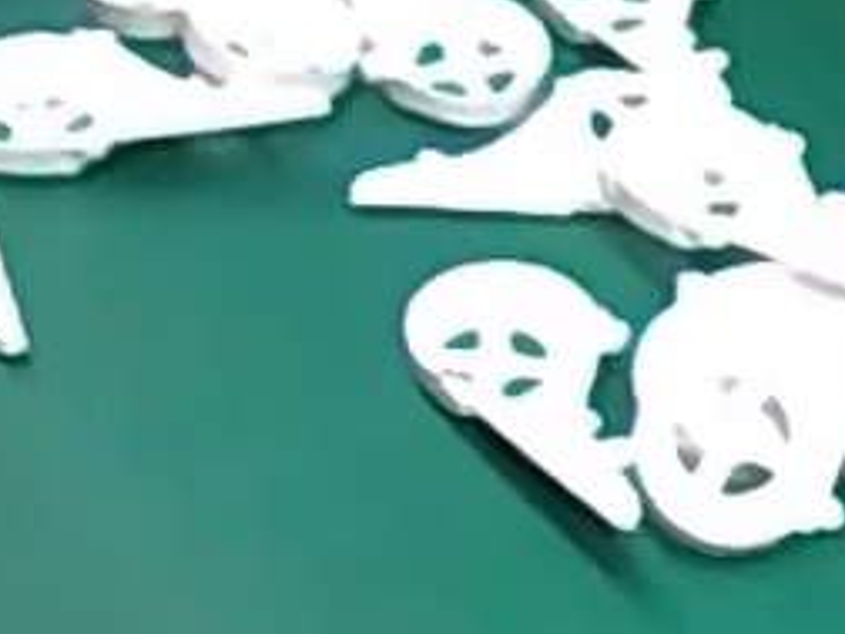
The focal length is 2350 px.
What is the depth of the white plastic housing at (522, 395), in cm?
55.1
